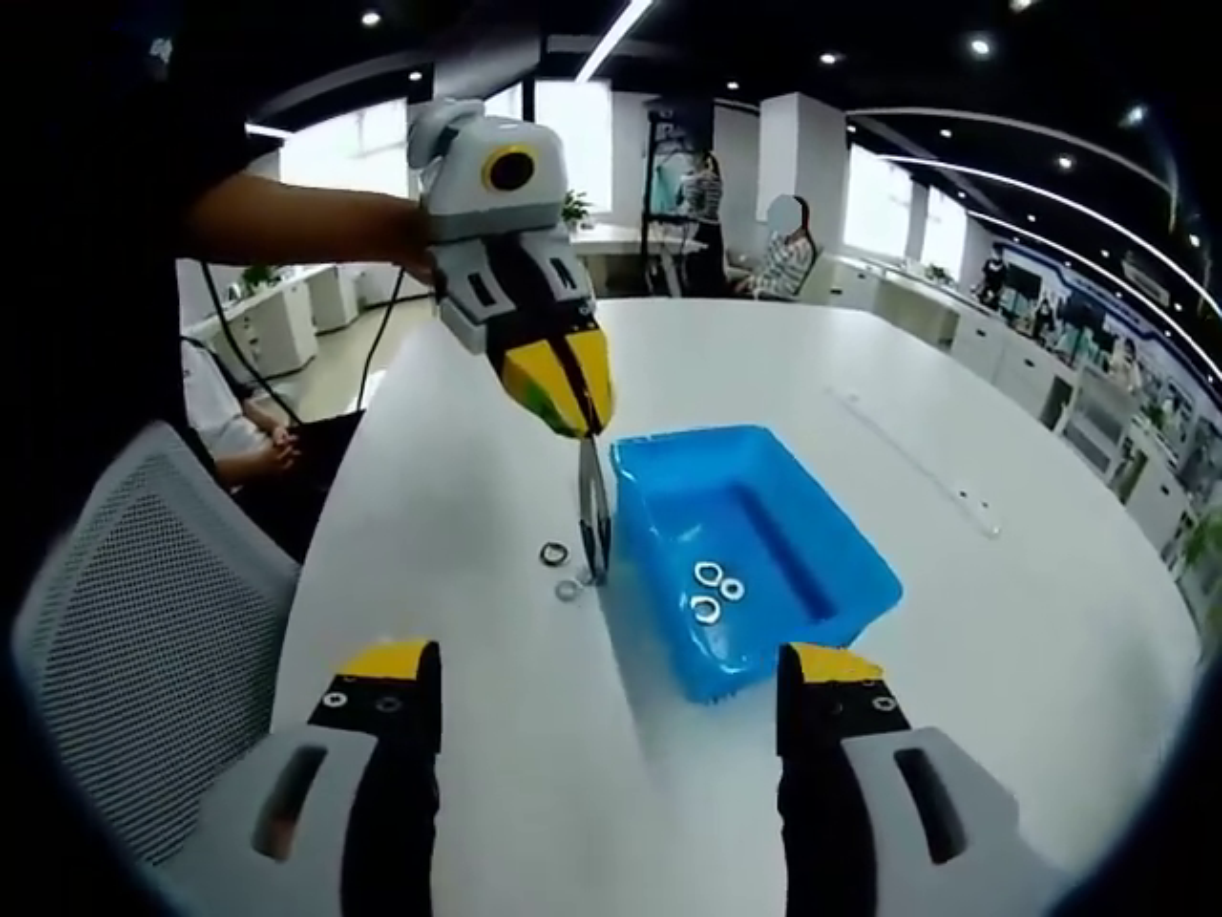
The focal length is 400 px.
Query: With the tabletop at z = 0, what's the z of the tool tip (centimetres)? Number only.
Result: 7.4
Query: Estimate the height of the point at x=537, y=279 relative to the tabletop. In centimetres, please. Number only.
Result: 16.0
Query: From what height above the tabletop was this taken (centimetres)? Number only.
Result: 19.9
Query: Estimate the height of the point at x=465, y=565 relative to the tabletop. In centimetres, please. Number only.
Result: 0.0
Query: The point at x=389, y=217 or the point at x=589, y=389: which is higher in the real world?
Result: point at x=389, y=217
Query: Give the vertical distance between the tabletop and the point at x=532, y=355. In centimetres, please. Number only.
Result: 13.5
